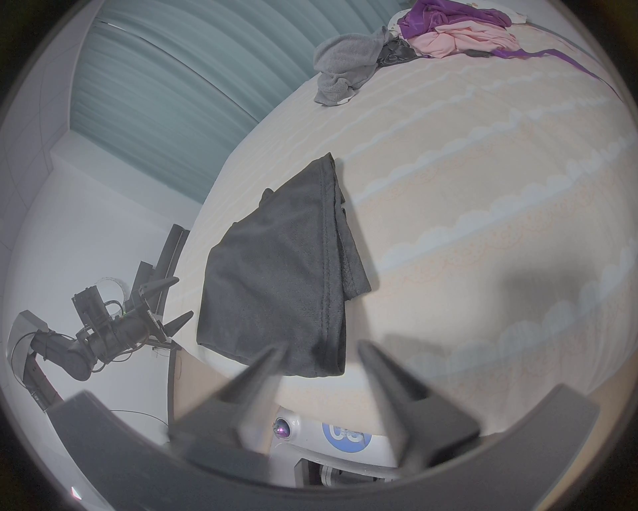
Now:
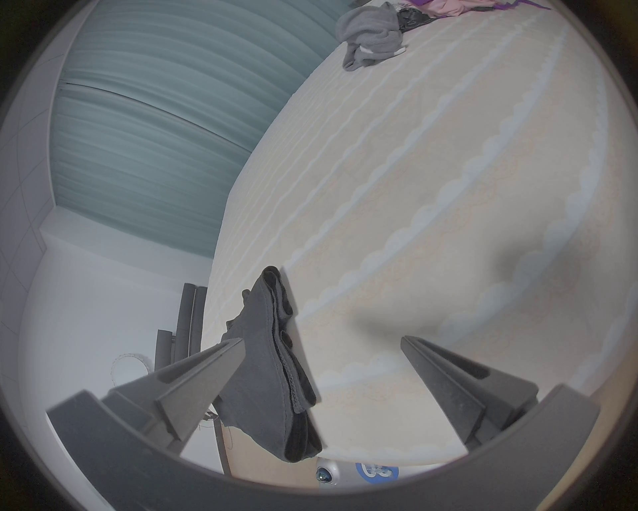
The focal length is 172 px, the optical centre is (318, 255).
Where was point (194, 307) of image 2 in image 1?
[177, 248]
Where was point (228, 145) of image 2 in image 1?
[239, 108]
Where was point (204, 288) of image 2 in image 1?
[188, 232]
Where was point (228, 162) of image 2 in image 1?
[236, 124]
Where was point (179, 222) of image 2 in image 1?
[180, 167]
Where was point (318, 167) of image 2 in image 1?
[245, 196]
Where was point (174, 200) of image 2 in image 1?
[179, 146]
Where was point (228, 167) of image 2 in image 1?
[235, 129]
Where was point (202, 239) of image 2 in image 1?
[198, 186]
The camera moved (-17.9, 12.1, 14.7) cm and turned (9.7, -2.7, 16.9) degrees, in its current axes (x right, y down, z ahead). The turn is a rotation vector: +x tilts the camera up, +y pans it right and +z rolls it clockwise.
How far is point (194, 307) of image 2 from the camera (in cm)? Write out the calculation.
Match in image 1: (177, 248)
Lens distortion: too large to triangulate
Depth by eye ~ 179.7 cm
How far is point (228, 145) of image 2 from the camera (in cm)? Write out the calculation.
Match in image 1: (239, 108)
Lens distortion: too large to triangulate
Depth by eye ~ 124.3 cm
